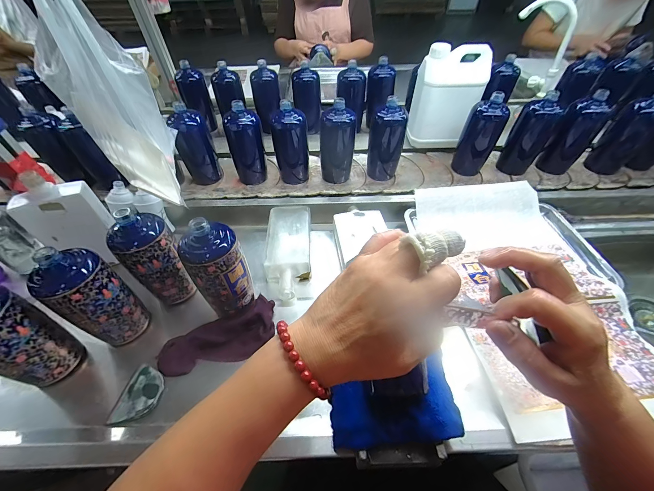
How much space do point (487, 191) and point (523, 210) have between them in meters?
0.111

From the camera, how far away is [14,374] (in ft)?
1.206

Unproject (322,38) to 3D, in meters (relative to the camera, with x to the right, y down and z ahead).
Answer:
(-0.023, -0.970, 1.295)

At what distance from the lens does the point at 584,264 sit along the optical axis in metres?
0.539

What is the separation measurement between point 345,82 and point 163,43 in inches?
25.46

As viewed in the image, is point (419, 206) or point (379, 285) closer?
point (379, 285)

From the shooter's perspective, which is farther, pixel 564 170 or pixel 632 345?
pixel 564 170

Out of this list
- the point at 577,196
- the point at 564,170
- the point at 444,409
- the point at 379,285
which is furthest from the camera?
the point at 564,170

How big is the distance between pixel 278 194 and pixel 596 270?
2.188 feet

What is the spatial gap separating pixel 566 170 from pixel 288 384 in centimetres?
90.1

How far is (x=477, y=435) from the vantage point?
36.1cm

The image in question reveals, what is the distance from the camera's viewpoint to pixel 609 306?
474mm

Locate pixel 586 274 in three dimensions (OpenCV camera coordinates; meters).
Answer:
(0.486, 0.055, 0.517)

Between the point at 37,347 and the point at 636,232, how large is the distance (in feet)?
3.694

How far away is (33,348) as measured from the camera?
14.50 inches

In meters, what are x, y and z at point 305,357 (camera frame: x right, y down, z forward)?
(-0.015, 0.077, 0.190)

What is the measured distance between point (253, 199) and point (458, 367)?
20.92 inches

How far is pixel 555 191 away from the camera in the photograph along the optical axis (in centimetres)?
67.1

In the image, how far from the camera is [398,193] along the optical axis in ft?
2.215

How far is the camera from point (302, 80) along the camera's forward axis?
2.578 ft

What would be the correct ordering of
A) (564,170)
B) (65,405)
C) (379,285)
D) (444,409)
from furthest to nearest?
(564,170) → (65,405) → (444,409) → (379,285)

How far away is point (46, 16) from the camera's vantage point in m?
0.304

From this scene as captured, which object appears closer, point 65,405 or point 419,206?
point 65,405
